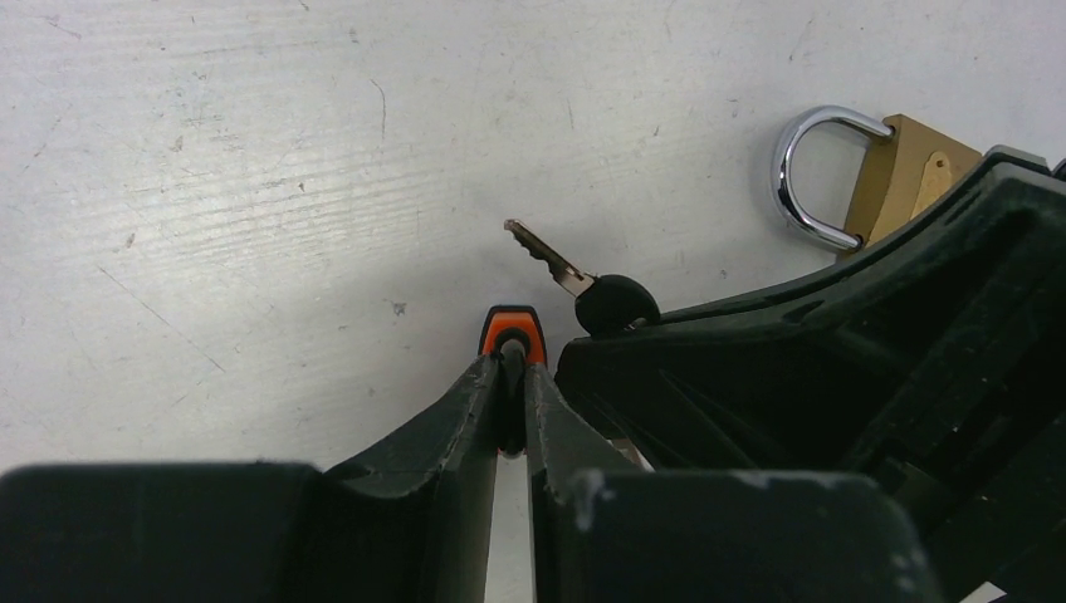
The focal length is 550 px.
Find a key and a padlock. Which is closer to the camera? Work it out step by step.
Key: at (616, 307), depth ~ 16.1 cm
Padlock: at (915, 162), depth ~ 22.9 cm
Compare the depths: 16.1 < 22.9
Answer: key
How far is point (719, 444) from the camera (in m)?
0.137
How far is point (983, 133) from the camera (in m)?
0.258
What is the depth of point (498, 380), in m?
0.135
